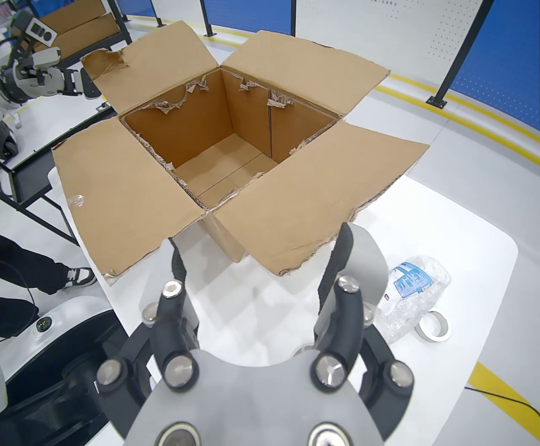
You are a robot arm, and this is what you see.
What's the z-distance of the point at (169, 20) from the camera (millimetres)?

2812 mm, roughly.

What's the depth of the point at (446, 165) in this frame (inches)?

48.4 in.

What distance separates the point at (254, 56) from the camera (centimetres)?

The camera is 39.5 cm from the point at (254, 56).

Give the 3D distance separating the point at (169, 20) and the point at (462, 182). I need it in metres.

About 4.160 m, straight-line.

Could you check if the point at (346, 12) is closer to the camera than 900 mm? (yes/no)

No

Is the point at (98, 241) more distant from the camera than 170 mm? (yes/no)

Yes

